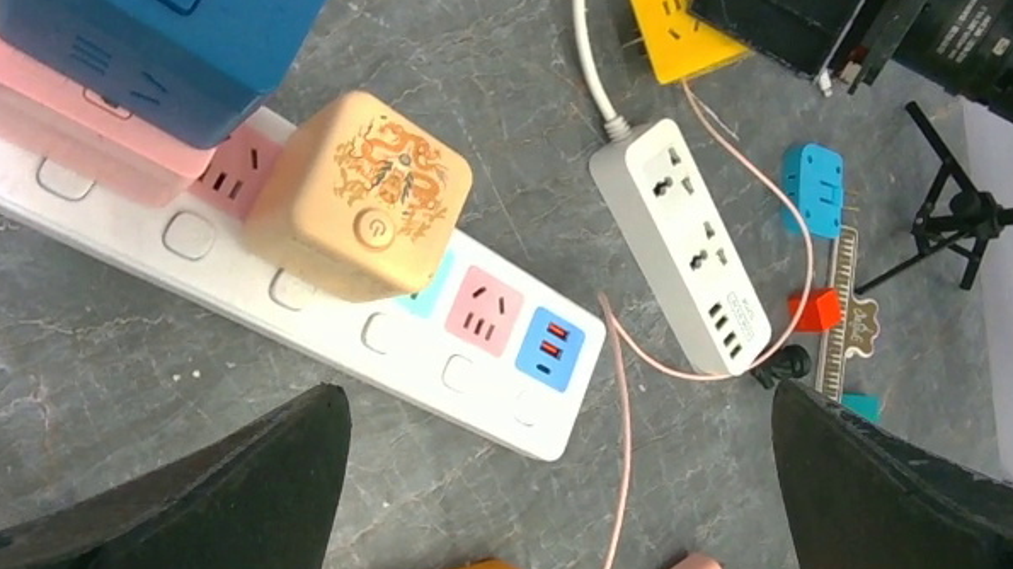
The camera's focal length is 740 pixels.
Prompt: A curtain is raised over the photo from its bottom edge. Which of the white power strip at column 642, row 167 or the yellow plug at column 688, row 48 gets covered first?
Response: The white power strip.

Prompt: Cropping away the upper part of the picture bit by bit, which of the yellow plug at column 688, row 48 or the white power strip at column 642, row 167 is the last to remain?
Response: The white power strip.

